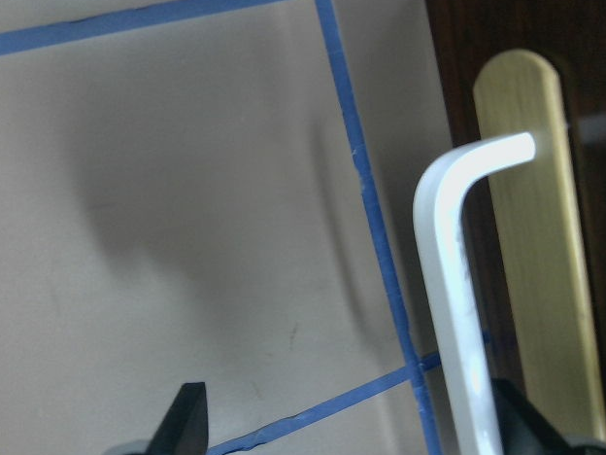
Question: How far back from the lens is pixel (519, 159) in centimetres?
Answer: ~17.2 centimetres

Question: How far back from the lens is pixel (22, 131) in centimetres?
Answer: ~22.4 centimetres

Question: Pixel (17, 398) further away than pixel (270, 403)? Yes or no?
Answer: no

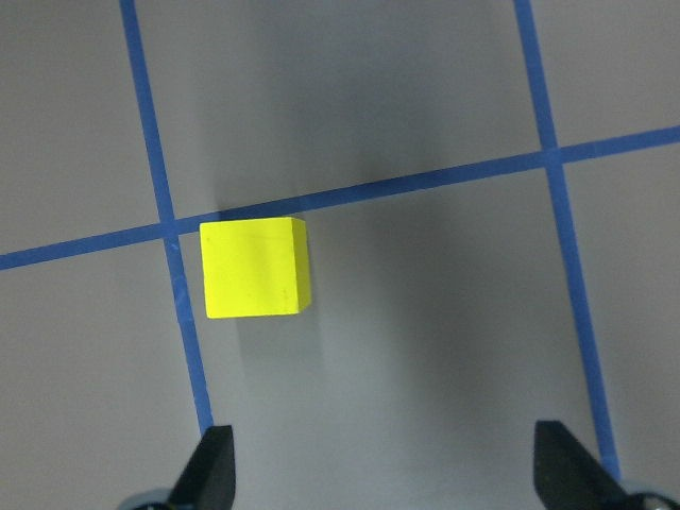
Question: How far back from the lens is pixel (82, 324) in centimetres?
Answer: ~30.2 centimetres

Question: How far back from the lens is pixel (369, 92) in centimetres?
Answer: ~28.8 centimetres

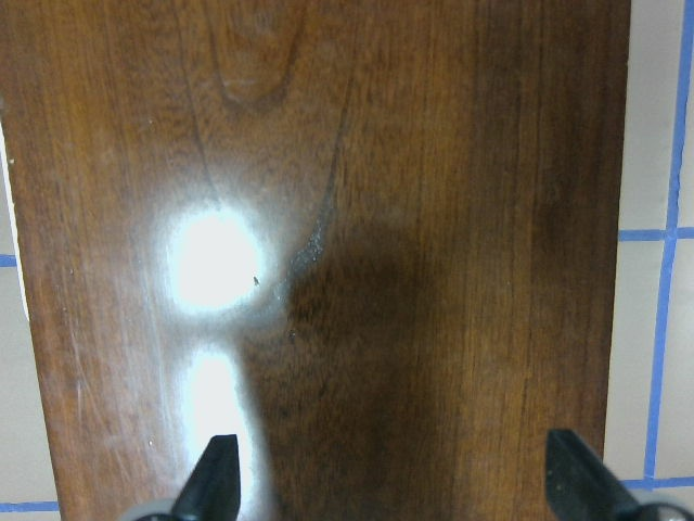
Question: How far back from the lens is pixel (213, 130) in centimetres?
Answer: ~20.7 centimetres

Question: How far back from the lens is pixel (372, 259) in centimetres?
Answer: ~21.9 centimetres

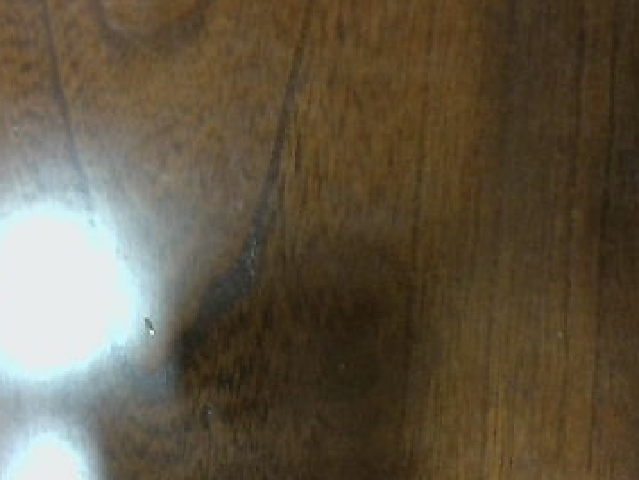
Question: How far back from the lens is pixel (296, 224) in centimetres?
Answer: ~21.9 centimetres

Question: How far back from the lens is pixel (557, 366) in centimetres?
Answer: ~22.9 centimetres

